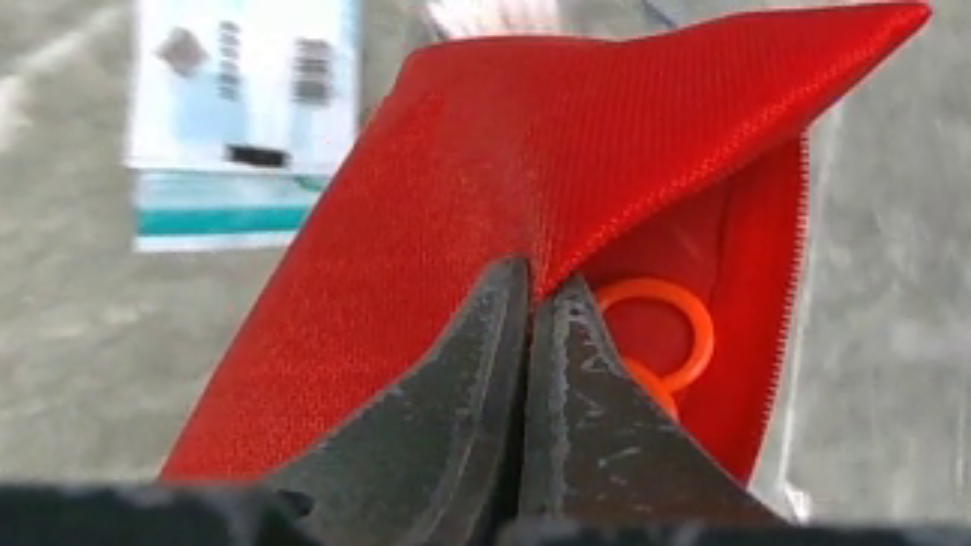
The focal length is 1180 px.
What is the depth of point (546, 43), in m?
0.205
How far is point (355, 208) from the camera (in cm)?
19.3
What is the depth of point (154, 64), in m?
0.311
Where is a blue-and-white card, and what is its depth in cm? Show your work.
Position in the image: (244, 25)
Edges: (136, 31), (361, 38)
Span in pixels = √((361 - 136)² + (38 - 31)²) = 225 px
True span ≈ 6.0 cm
Depth = focal length · true span / span in pixels = 1180 · 6.0 / 225 = 31.5 cm
